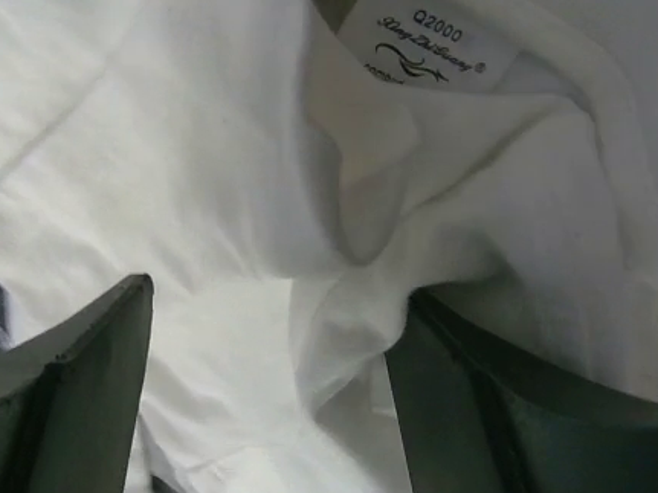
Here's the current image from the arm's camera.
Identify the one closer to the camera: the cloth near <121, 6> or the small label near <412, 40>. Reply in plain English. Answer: Checking the cloth near <121, 6> against the small label near <412, 40>, the one with less depth is the small label.
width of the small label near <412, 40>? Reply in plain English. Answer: A gripper closing on the small label near <412, 40> needs an opening of about 0.016 metres.
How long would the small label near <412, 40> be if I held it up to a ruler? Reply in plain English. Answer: The estimate for the length of the small label near <412, 40> is 0.030 metres.
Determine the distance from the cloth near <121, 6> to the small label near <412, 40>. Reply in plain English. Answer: From the cloth near <121, 6> to the small label near <412, 40> it is 0.077 metres.
